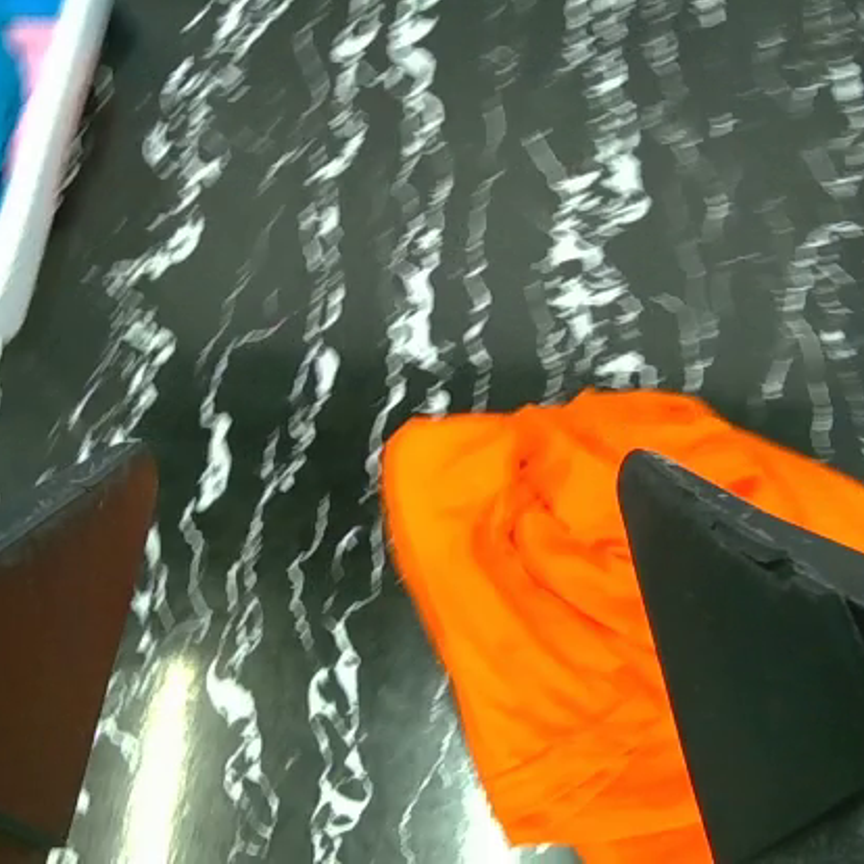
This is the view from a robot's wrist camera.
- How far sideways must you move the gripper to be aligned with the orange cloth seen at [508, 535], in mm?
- Right: 59 mm.
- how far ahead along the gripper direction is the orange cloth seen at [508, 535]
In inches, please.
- ~5.1 in.
